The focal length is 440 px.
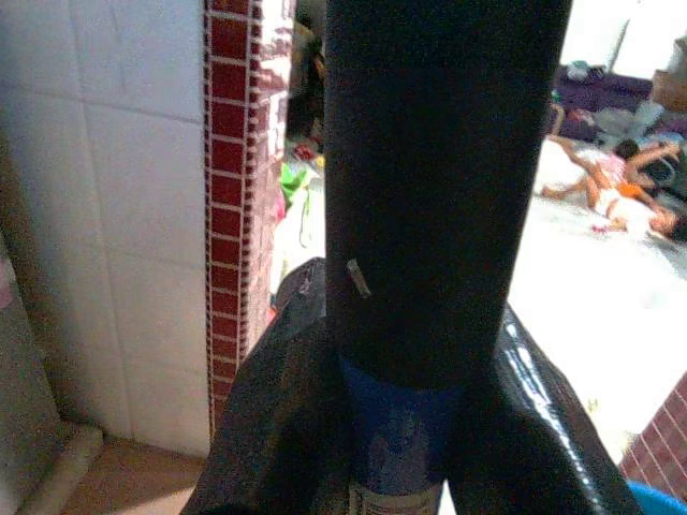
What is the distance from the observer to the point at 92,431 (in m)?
0.874

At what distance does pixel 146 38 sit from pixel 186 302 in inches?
14.88

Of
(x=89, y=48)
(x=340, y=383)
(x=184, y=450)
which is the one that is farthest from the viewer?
(x=184, y=450)

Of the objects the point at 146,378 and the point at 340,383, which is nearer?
the point at 340,383

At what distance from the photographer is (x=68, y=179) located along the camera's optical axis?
0.626m

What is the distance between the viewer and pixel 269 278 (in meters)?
0.799

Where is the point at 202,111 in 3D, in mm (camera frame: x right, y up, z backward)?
(-173, 173, -536)

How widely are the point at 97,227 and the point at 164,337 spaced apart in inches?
8.32

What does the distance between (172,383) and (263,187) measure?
1.393ft

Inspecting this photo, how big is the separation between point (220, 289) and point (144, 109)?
27.0 cm

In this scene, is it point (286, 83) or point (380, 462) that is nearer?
point (380, 462)

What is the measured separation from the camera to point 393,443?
64 mm

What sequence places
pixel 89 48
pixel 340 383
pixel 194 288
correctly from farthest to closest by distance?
1. pixel 194 288
2. pixel 89 48
3. pixel 340 383

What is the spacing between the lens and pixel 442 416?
64mm

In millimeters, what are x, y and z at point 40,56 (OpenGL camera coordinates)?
(-376, 243, -545)

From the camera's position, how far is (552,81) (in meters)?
0.062

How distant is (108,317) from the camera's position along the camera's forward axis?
0.748 metres

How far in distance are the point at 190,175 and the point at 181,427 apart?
536mm

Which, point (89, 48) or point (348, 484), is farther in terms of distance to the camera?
point (89, 48)

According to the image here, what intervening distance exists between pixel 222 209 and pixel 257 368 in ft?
1.851

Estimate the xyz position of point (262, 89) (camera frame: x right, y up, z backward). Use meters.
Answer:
(-0.100, 0.199, -0.536)

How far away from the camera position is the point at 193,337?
0.729 metres

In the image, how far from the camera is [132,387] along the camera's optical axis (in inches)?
32.67
